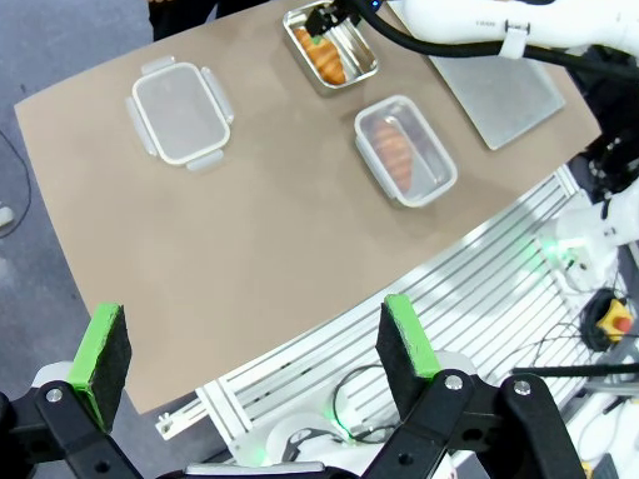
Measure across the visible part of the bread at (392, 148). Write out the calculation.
Real span ≈ 12.4 cm
Endpoints: (376, 121), (410, 178)
Apparent span = √((410 - 376)² + (178 - 121)²) = 66 px
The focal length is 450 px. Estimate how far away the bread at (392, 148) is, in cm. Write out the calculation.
Depth = focal length × real span / apparent span = 450 × 12.4 / 66 = 84.5 cm
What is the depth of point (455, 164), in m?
0.823
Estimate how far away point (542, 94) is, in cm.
90.1
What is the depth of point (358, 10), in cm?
63.8
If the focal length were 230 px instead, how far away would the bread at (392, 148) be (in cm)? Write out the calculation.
Depth = focal length × real span / apparent span = 230 × 12.4 / 66 = 43.2 cm
